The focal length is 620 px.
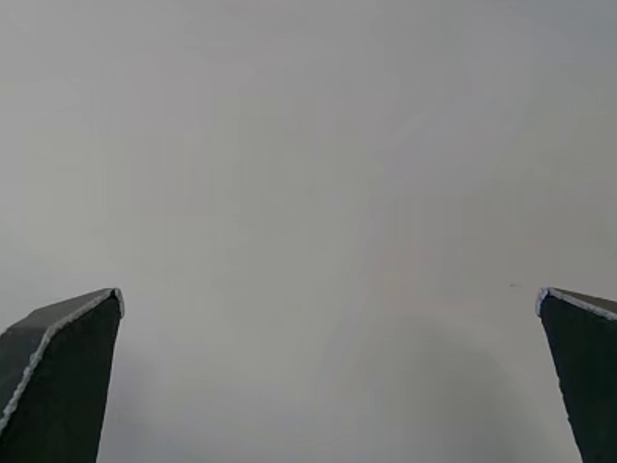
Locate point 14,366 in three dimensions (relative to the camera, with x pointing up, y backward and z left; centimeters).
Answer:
(-1.5, -6.7, 3.3)

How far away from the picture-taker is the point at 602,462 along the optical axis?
82 mm

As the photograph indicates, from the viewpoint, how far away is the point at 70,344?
0.251 ft

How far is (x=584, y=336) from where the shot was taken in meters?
0.088

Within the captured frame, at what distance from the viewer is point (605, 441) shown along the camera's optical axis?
8.1 centimetres

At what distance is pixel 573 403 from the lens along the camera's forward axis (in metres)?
0.090

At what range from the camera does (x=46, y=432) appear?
0.068 metres

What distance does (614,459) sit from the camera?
3.11 inches

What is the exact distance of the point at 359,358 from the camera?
0.135 m

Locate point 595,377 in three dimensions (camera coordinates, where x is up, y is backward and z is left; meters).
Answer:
(-0.020, -0.084, -0.039)

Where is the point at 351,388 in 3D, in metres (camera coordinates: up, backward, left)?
(-0.033, -0.131, -0.009)

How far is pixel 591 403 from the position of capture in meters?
0.086
